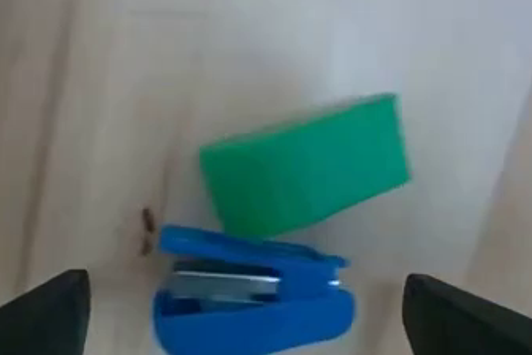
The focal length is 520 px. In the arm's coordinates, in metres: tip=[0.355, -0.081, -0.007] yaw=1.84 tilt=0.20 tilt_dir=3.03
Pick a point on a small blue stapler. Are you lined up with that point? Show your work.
Small blue stapler: pixel (250, 306)
Spot straight below the gripper: (250, 293)
Error right in the picture ≈ -0.002 m
Error up in the picture ≈ 0.001 m
Picture right, in the arm's axes = (cos(yaw), sin(yaw)) = (cos(1.84), sin(1.84)) = (-0.266, 0.964)
Picture up, in the arm's axes = (-sin(yaw), cos(yaw)) = (-0.964, -0.266)
Move = error right * picture right + error up * picture up = -0.002 * (-0.266, 0.964) + 0.001 * (-0.964, -0.266) = (0.000, -0.002) m
New position = tip + move = (0.355, -0.081) + (0.000, -0.002) = (0.355, -0.083) m
Length of the move = sqrt(0.000^2 + (-0.002)^2) = 0.002 m
Lined up (within 0.02 m)? 0.002 < 0.02, so yes
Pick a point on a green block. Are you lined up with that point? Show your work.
Green block: pixel (304, 168)
Spot straight below the gripper: (250, 293)
Error right in the picture ≈ 0.008 m
Error up in the picture ≈ 0.028 m
Picture right, in the arm's axes = (cos(yaw), sin(yaw)) = (cos(1.84), sin(1.84)) = (-0.266, 0.964)
Picture up, in the arm's axes = (-sin(yaw), cos(yaw)) = (-0.964, -0.266)
Move = error right * picture right + error up * picture up = 0.008 * (-0.266, 0.964) + 0.028 * (-0.964, -0.266) = (-0.029, 0.000) m
New position = tip + move = (0.355, -0.081) + (-0.029, 0.000) = (0.326, -0.081) m
Length of the move = sqrt((-0.029)^2 + 0.000^2) = 0.029 m
Lined up (within 0.02 m)? 0.029 >= 0.02, so no
